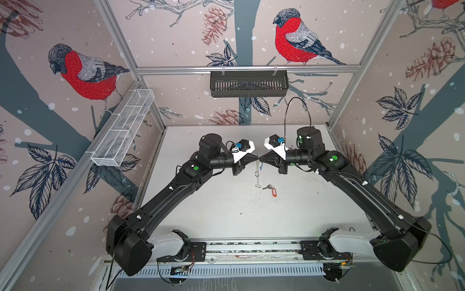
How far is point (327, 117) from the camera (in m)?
1.24
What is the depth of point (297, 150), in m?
0.60
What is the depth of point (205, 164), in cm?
56.8
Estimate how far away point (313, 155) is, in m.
0.54
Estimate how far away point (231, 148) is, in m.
0.65
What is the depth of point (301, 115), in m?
1.24
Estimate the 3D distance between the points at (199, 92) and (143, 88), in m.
0.32
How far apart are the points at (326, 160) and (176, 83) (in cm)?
93.0
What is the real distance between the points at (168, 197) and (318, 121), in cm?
115.3
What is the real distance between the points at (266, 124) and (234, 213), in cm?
67.6
